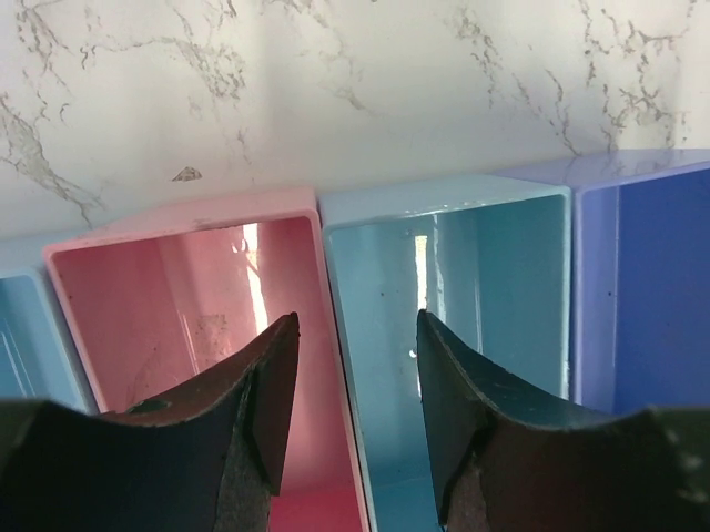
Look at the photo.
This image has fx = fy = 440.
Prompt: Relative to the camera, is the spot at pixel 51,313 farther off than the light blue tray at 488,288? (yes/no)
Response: no

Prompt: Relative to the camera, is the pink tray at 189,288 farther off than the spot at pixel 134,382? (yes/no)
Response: yes

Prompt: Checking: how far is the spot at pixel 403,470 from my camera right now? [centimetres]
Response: 23.5 centimetres

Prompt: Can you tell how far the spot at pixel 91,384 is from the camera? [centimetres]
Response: 12.6 centimetres

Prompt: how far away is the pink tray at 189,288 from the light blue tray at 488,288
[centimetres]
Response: 13.6 centimetres

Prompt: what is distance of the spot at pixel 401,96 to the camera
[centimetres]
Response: 18.2 centimetres

